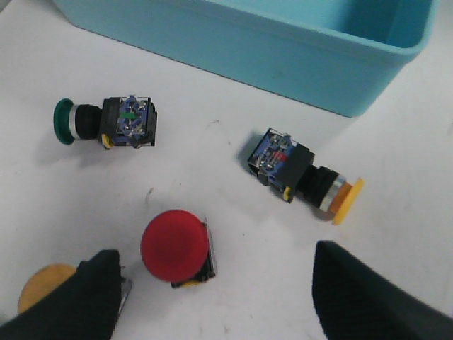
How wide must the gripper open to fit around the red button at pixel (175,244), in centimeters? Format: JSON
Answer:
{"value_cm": 3.9}
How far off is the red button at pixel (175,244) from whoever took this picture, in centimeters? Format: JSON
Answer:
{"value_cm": 20.2}
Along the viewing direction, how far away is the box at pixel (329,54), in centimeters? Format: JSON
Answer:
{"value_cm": 22.2}
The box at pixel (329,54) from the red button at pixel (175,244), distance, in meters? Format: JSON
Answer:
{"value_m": 0.151}
